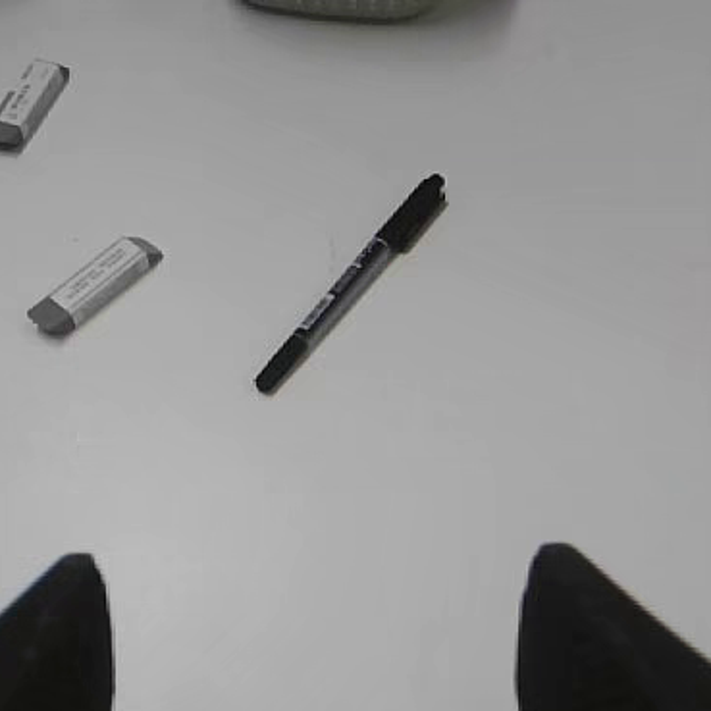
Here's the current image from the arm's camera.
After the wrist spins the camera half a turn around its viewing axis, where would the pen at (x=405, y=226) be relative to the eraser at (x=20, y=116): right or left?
left

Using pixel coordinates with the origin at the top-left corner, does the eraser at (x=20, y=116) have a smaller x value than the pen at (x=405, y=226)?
yes

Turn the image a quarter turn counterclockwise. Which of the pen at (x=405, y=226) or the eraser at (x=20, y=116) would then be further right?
the pen

